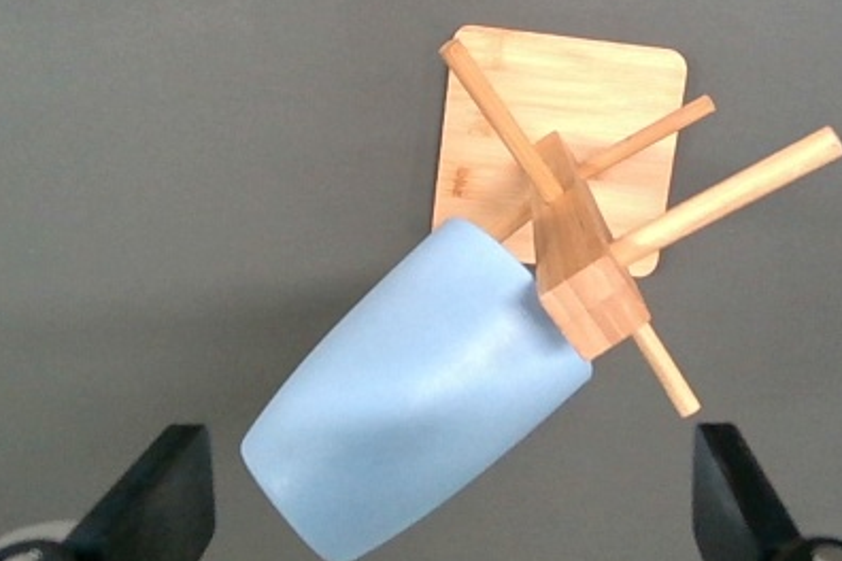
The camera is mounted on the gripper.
Input: Find the true width of the pale blue cup @ x=449, y=362. Give it in cm. Reply in plain English.
Output: Somewhere near 7.0 centimetres.
Input: Let me know the length of the pale blue cup @ x=449, y=362. Give it in cm. Reply in plain English.
Output: 11.2 centimetres.
Input: what is distance of the pale blue cup @ x=449, y=362 to the camera
Give it in cm. Reply in plain English.
Output: I'd estimate 26.8 centimetres.
